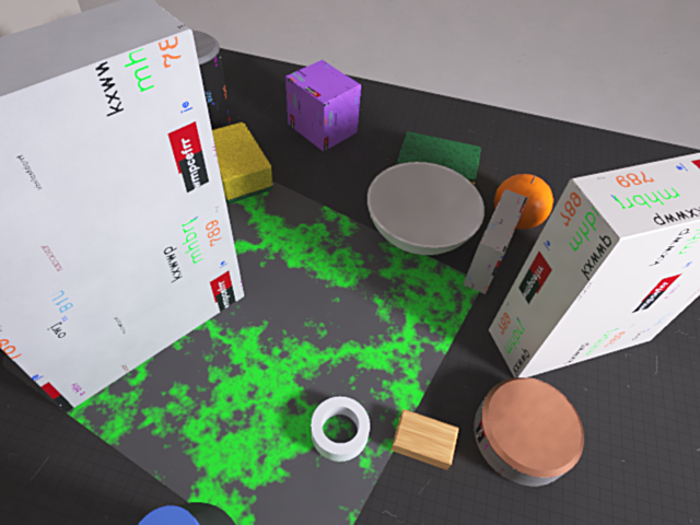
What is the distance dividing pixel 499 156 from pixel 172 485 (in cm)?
53.9

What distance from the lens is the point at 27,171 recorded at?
28.6 cm

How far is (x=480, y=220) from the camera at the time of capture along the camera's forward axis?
1.792 ft

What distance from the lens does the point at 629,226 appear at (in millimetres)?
327

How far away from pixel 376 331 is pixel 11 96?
1.163 ft

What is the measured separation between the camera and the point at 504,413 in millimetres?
430

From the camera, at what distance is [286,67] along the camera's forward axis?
2.557 feet

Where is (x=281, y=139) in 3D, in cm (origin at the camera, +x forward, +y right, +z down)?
(67.8, -9.0, -16.3)

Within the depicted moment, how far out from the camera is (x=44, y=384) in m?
0.402

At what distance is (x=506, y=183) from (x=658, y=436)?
0.291 m

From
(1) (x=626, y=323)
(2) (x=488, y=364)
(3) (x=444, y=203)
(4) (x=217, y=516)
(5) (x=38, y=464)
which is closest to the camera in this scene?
(4) (x=217, y=516)

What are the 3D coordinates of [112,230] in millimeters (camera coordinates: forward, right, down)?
(353, -164, -22)

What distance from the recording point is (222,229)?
0.435m

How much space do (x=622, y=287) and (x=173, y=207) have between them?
0.340 meters

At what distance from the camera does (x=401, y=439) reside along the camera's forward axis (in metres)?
0.428

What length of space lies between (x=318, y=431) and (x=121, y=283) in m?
0.197

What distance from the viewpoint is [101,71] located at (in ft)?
0.916

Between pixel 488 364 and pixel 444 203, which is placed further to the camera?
pixel 444 203

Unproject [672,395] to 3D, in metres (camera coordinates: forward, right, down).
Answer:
(0.487, 0.305, 0.126)

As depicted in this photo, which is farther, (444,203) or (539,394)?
(444,203)

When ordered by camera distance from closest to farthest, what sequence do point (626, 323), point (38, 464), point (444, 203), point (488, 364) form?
1. point (38, 464)
2. point (626, 323)
3. point (488, 364)
4. point (444, 203)

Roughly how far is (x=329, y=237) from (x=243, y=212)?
106mm

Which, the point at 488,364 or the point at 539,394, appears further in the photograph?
the point at 488,364
